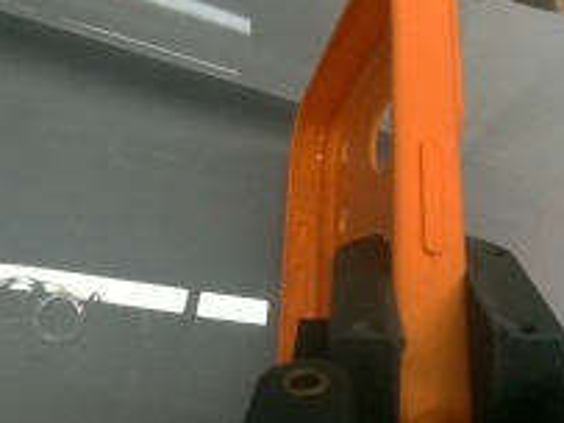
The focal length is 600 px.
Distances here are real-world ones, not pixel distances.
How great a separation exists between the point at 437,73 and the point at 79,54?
12.6 centimetres

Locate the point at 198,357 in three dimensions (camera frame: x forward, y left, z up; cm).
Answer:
(16.4, 2.2, -3.9)

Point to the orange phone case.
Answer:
[395, 162]

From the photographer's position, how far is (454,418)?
7.5 centimetres

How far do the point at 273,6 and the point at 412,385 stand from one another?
0.516ft

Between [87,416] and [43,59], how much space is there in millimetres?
102

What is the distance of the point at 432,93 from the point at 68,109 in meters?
0.12

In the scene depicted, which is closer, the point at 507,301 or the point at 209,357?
the point at 507,301

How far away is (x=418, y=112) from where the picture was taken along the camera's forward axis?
0.10m

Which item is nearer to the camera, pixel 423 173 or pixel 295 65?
pixel 423 173

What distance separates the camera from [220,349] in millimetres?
166

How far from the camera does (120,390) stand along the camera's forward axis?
0.16 meters

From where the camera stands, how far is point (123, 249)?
6.78 inches

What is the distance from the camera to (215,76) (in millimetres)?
194

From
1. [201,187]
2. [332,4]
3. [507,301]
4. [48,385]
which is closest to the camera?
[507,301]

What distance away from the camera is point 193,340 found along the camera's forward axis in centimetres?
16.6

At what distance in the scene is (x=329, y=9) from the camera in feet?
0.68

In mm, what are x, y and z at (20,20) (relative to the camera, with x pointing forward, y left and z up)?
(192, 75, 55)
